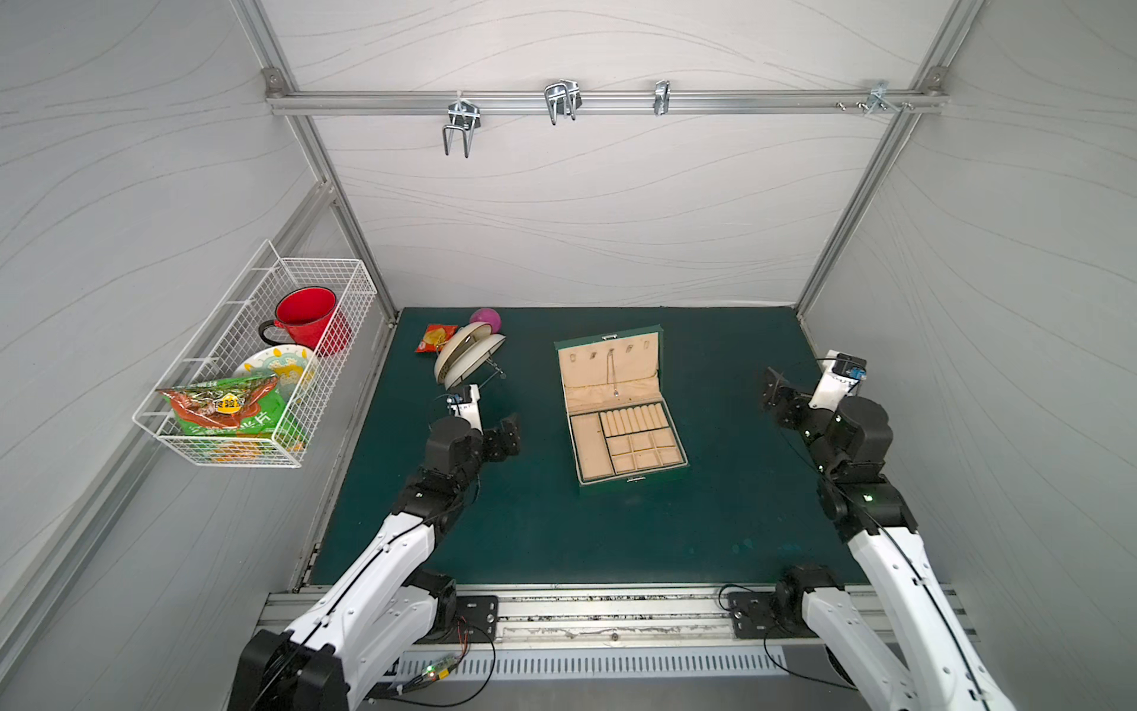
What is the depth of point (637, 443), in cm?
92.7
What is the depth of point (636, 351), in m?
0.939
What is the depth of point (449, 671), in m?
0.698
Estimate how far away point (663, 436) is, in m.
0.936
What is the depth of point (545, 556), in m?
0.824
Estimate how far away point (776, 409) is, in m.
0.688
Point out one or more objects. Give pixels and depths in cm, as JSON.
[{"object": "silver jewelry chain", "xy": [616, 395], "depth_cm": 96.5}, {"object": "white wire basket", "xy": [310, 314], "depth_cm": 67.3}, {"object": "red mug", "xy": [311, 318], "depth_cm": 66.6}, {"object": "pink ball", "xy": [488, 316], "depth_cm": 114.5}, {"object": "cream plate front", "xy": [488, 348], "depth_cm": 91.4}, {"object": "red snack packet", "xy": [435, 336], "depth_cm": 114.8}]
